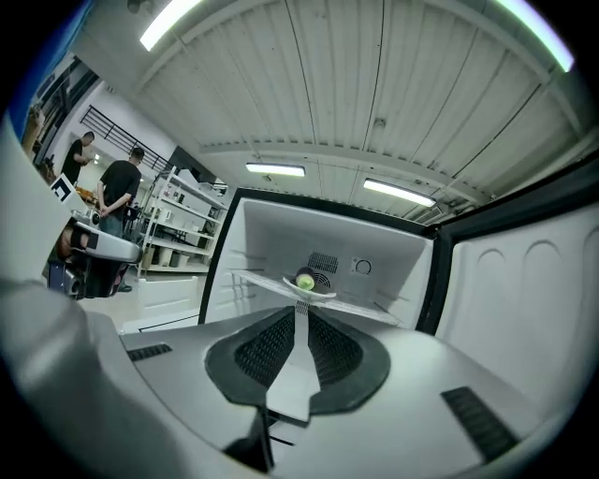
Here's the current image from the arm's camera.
### Not the pixel distance, the real one: how far is the eggplant located at (306, 278) from the surface at (299, 233) (cm)?
17.2 centimetres

### Distance of the eggplant located at (306, 278) from the lens (cm)?
25.0 centimetres

### Estimate the camera's range to the surface at (413, 150). Give it in cm.
142.5 centimetres

### What is the depth value of the surface at (359, 152) (cm)?
181.8 centimetres

### how far away is the surface at (368, 249) from the camera in this shot
Give it in cm.
35.0 centimetres

### Find which of the surface at (299, 233) and the surface at (329, 352) lies farther from the camera.
The surface at (299, 233)

### Please report the distance between the lens and the surface at (281, 129). Give it in cm.
182.2 centimetres

### What depth does the camera see the surface at (394, 232) at (cm)?
21.2 centimetres

